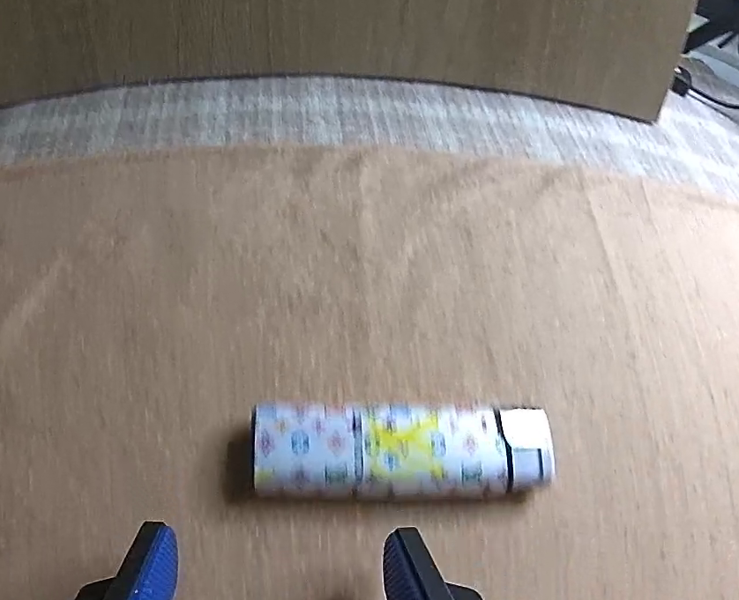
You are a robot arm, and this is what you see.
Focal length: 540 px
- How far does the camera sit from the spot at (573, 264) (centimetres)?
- I'd estimate 19.2 cm.
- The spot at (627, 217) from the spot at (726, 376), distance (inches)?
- My estimate is 3.0 in.
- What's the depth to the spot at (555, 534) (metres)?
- The camera is 0.137 m from the spot at (555, 534).
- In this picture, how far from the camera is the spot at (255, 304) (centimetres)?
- 16.5 cm or so.
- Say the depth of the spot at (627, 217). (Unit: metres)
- 0.211 m, roughly.
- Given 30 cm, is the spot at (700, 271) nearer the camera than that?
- yes
